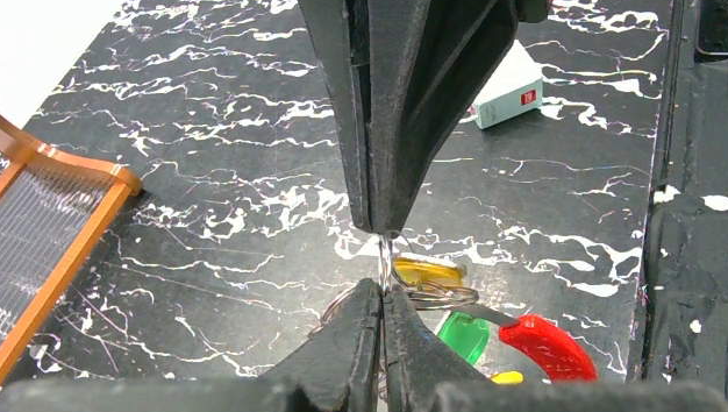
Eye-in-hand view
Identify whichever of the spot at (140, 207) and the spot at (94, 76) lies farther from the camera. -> the spot at (94, 76)
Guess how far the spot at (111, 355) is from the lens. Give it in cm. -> 40.6 cm
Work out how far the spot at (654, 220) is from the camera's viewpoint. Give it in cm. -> 32.8 cm
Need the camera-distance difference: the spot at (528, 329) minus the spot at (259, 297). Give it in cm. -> -23.3 cm
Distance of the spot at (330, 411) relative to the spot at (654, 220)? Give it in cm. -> 34.8 cm
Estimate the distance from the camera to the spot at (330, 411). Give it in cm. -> 4.3 cm
